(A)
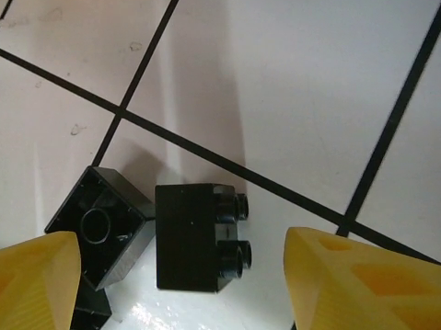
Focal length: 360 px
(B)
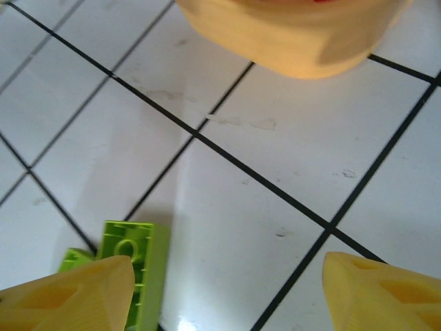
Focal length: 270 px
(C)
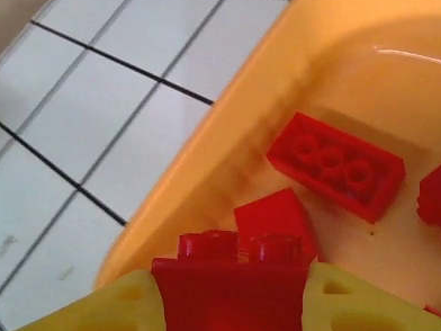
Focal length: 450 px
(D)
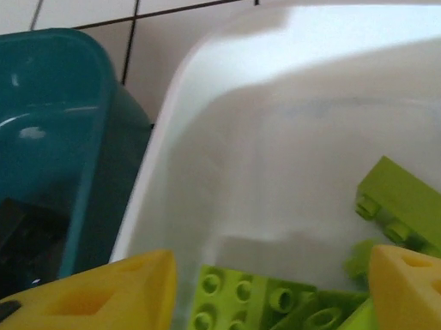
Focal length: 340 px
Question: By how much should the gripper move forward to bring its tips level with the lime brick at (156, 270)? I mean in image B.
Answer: 1.5 in

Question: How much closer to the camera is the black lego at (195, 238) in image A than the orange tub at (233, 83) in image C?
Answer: 4.5 in

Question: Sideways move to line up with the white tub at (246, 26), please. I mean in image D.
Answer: 0.4 in to the left

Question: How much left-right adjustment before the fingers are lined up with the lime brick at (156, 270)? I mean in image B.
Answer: 1.5 in to the left

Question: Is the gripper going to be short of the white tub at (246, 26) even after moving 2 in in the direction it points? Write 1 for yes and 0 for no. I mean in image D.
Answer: 1

